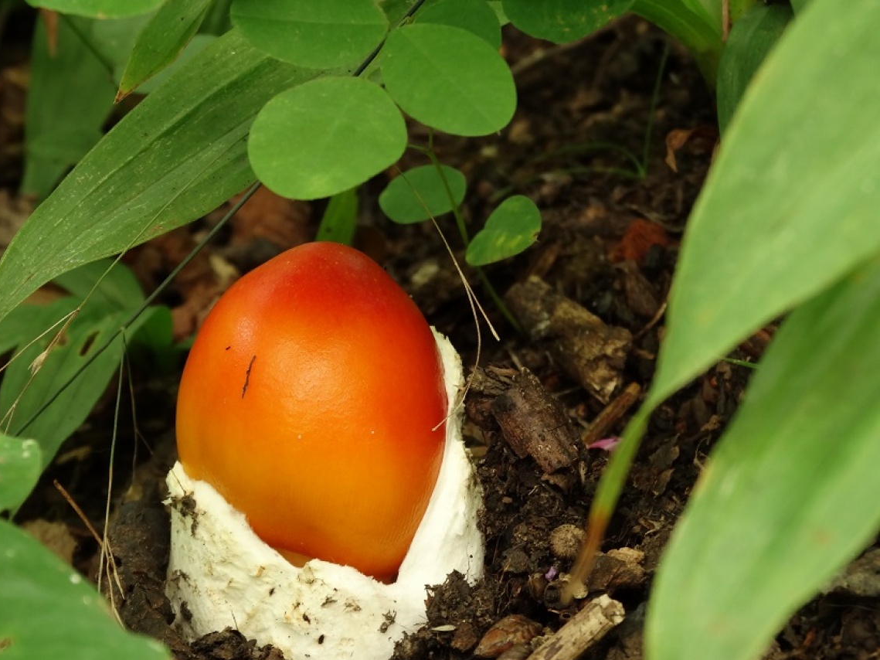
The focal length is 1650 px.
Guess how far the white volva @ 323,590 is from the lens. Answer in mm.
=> 263 millimeters or so.
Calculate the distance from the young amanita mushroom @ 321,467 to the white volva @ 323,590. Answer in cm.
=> Somewhere around 2.1 centimeters.
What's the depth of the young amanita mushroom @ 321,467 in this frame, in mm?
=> Roughly 256 millimeters from the viewpoint.
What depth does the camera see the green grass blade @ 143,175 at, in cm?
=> Its depth is about 28.4 centimeters.
